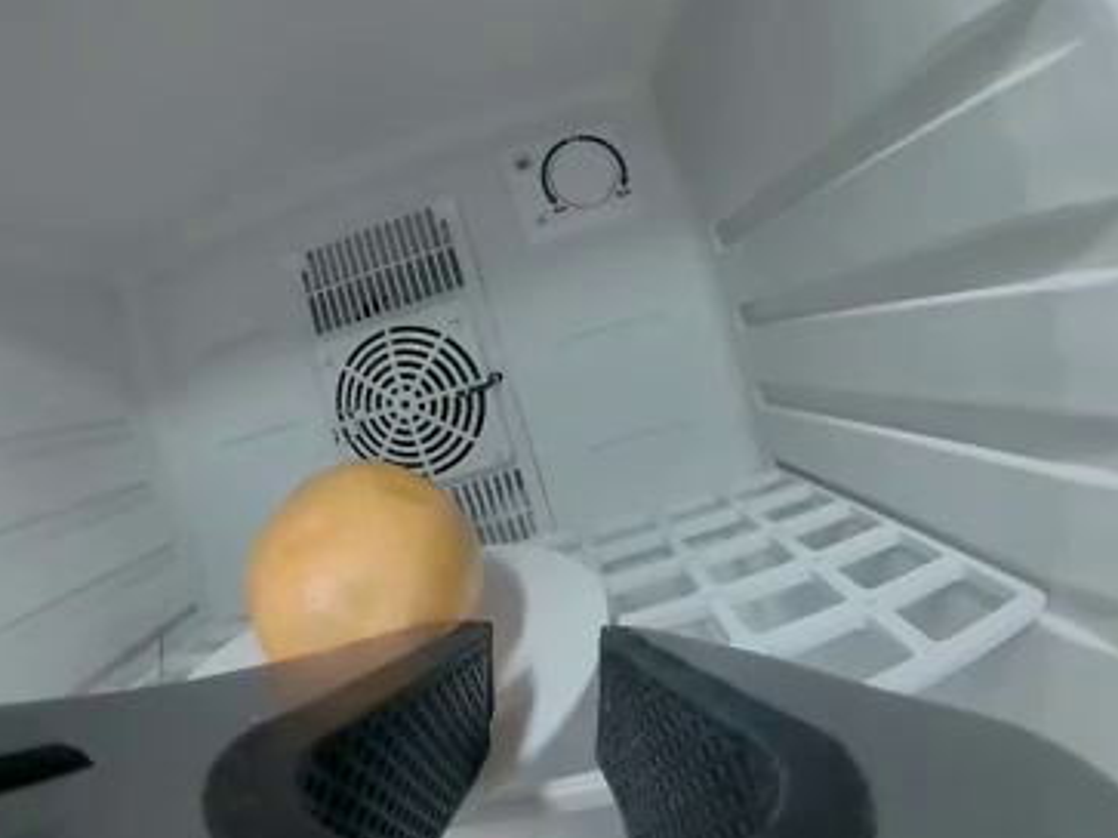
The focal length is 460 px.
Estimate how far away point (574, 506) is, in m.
0.248
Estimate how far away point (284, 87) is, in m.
0.149
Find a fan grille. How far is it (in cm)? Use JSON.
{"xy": [414, 386], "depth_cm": 24.4}
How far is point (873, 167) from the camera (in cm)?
10.5
